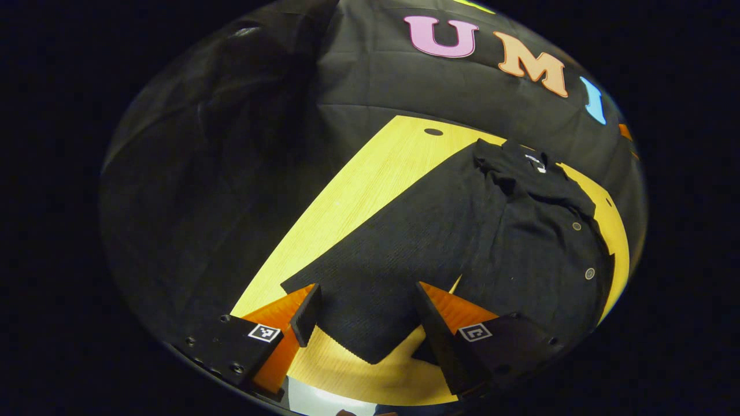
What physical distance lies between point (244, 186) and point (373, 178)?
392 mm

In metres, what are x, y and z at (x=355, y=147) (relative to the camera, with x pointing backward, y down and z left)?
(-0.829, -0.345, 0.069)

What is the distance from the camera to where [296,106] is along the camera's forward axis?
0.54 m

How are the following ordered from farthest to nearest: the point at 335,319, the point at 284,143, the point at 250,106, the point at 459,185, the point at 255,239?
the point at 284,143 → the point at 255,239 → the point at 250,106 → the point at 459,185 → the point at 335,319

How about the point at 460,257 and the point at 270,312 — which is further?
the point at 460,257

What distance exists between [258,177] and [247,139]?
13.5 centimetres

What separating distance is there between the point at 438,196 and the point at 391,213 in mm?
70

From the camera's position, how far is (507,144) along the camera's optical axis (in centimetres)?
34.7

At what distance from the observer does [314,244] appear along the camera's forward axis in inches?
6.61

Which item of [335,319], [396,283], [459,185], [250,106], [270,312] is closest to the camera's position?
[270,312]

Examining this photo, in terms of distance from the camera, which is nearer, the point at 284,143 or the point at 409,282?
the point at 409,282

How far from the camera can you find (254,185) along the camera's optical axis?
0.45 metres

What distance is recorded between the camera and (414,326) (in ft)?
0.37

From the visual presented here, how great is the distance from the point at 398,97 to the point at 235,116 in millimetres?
608

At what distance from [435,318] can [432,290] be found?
0.04m

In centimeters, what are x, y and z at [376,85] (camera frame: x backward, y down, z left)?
(-59.8, -59.0, -2.7)

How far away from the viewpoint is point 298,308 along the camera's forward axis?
0.312ft

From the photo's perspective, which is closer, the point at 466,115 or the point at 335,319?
the point at 335,319

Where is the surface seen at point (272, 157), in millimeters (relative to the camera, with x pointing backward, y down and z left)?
(-504, -192, 313)

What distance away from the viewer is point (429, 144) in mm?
336

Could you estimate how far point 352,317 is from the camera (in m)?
0.12

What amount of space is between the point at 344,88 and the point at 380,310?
0.86 meters

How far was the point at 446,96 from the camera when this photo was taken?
54.6 centimetres
